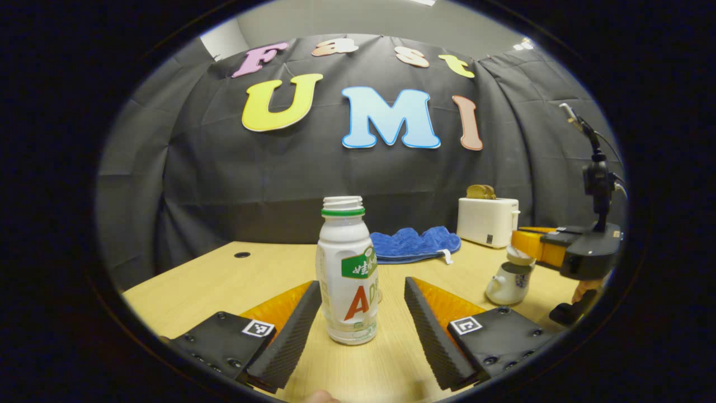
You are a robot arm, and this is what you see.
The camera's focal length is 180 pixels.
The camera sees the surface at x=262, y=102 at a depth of 0.54m.
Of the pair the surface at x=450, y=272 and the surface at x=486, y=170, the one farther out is the surface at x=486, y=170.
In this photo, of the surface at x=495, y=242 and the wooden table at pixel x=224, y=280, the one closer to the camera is the wooden table at pixel x=224, y=280.
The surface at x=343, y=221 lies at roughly 0.16m from the camera.
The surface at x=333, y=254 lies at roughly 0.15m from the camera.
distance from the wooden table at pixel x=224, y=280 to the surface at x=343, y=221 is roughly 0.39m
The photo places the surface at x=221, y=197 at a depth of 0.57m.
